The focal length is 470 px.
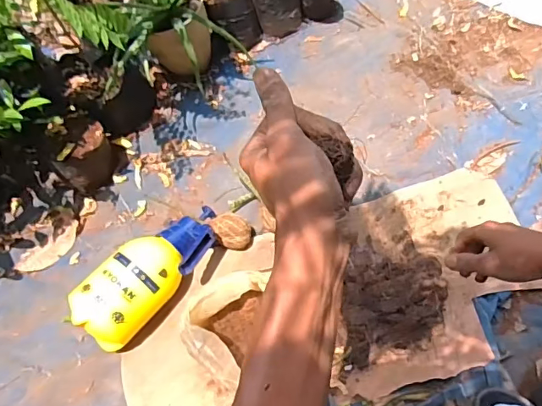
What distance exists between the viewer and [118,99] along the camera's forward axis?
3.554 ft

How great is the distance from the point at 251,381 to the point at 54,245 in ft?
2.86

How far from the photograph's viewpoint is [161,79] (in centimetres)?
117.2

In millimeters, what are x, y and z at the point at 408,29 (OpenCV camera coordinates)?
(348, -438, 1179)

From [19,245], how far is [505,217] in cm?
99.9

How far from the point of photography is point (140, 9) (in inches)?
37.64

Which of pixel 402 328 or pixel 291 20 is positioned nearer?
pixel 402 328

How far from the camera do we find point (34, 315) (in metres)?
0.97

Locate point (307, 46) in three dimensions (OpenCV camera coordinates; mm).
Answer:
(92, -382, 1166)

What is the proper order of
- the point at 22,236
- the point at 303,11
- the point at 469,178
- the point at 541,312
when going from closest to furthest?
the point at 541,312, the point at 469,178, the point at 22,236, the point at 303,11

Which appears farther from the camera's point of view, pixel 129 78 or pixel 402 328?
pixel 129 78

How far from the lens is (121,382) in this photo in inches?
34.56

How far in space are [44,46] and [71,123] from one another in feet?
1.20

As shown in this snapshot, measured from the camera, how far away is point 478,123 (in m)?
1.02

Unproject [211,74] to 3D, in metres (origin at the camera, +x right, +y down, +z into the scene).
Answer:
(-0.142, -0.310, 1.171)

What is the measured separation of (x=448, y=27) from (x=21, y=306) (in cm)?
115.5

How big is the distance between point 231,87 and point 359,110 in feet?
1.02

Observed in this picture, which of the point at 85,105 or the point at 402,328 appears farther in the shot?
the point at 85,105

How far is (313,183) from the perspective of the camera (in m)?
0.29

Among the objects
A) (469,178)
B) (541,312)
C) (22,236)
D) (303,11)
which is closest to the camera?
(541,312)

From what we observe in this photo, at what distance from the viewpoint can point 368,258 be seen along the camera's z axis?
0.93 m

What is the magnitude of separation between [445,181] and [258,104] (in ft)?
1.51

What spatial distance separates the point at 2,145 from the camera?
3.540 ft
